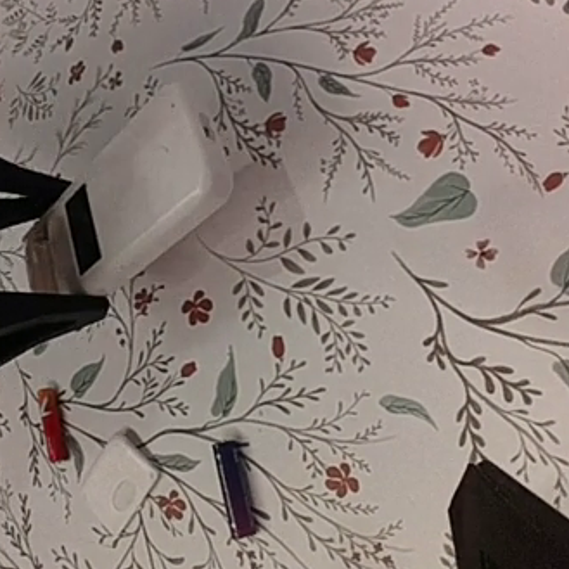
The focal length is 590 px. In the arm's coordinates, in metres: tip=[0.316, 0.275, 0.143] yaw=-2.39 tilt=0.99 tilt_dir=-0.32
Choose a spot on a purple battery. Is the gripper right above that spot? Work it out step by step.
Purple battery: pixel (227, 452)
Going straight down, the gripper lands at: (424, 459)
Gap right in the image: about -0.084 m
Gap up in the image: about 0.007 m
Image right, in the arm's axes = (cos(yaw), sin(yaw)) = (cos(-2.39), sin(-2.39)) = (-0.731, -0.683)
Image up, in the arm's axes = (-sin(yaw), cos(yaw)) = (0.683, -0.731)
Move = gap right * image right + gap up * image up = -0.084 * (-0.731, -0.683) + 0.007 * (0.683, -0.731) = (0.066, 0.052) m
Goal = tip + move = (0.316, 0.275) + (0.066, 0.052) = (0.382, 0.327) m
Distance to move = sqrt(0.066^2 + 0.052^2) = 0.084 m
Lined up (within 0.02 m)? 0.084 >= 0.02, so no
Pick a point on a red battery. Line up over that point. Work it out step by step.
Red battery: pixel (47, 398)
Going straight down, the gripper lands at: (424, 459)
Gap right in the image: about -0.206 m
Gap up in the image: about 0.035 m
Image right, in the arm's axes = (cos(yaw), sin(yaw)) = (cos(-2.39), sin(-2.39)) = (-0.731, -0.683)
Image up, in the arm's axes = (-sin(yaw), cos(yaw)) = (0.683, -0.731)
Move = gap right * image right + gap up * image up = -0.206 * (-0.731, -0.683) + 0.035 * (0.683, -0.731) = (0.174, 0.115) m
Goal = tip + move = (0.316, 0.275) + (0.174, 0.115) = (0.490, 0.390) m
Distance to move = sqrt(0.174^2 + 0.115^2) = 0.209 m
Lined up before the move (within 0.02 m)? 0.209 >= 0.02, so no
